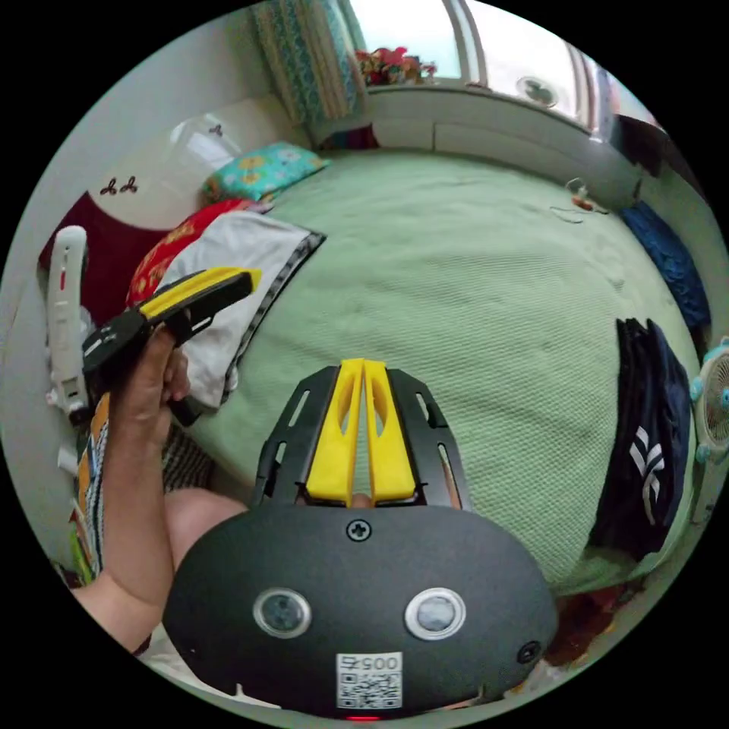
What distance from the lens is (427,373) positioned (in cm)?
31.1

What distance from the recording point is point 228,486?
800mm

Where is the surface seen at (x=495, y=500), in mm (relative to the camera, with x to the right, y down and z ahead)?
(169, 172, 216)

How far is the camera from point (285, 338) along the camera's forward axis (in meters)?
0.381

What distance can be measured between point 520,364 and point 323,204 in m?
0.784

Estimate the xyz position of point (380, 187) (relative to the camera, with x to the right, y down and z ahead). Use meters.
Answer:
(0.052, -0.670, 0.618)

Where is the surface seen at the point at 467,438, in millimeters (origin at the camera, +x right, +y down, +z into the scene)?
(137, 94, 260)

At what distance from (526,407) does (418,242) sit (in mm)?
401

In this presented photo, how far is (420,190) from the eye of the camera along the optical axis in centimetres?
57.5

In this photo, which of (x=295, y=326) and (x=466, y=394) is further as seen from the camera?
(x=295, y=326)

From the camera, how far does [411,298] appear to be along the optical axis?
1.224ft

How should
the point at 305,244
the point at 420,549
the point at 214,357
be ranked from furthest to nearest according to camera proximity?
the point at 305,244, the point at 214,357, the point at 420,549

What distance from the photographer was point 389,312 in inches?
14.43

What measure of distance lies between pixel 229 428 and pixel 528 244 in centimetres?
79.3

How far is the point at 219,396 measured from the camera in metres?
0.354

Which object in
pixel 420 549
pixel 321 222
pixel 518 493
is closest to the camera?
pixel 420 549

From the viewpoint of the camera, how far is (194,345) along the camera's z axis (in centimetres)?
33.2

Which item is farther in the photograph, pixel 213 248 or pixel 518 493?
pixel 213 248

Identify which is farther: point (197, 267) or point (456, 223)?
point (456, 223)

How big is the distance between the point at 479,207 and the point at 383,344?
593 millimetres

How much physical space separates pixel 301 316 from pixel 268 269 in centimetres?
13.2

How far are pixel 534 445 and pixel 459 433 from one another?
0.378 feet

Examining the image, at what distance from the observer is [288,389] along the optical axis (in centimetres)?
32.9
